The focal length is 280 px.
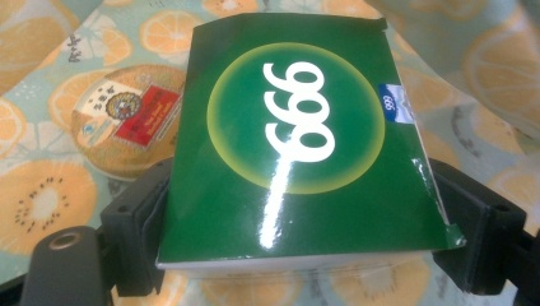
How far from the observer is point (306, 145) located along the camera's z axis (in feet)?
0.23

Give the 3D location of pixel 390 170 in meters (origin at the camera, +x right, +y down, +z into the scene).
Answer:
(0.030, 0.004, 0.069)

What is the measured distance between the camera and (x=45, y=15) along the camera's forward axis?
0.19 meters

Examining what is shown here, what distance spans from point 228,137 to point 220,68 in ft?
0.08

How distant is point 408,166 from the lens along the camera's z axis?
7.0 centimetres

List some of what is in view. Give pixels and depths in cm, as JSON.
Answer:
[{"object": "green box", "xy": [299, 147], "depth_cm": 6.9}]

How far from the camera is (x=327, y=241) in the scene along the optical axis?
61mm

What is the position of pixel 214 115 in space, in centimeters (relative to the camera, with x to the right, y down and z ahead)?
(-1.4, -1.0, 7.2)

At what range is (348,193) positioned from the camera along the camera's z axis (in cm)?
6.6

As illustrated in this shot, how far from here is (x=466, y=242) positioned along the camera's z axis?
6.6cm

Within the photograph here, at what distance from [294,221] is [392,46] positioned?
0.20 m

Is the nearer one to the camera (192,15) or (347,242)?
(347,242)

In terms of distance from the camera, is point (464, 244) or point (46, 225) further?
point (46, 225)

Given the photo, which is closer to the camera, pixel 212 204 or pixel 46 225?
pixel 212 204

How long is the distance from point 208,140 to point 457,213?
0.214 feet

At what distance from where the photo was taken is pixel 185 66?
180 millimetres

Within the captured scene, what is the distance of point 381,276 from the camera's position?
13.3 centimetres

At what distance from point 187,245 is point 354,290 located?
101 millimetres
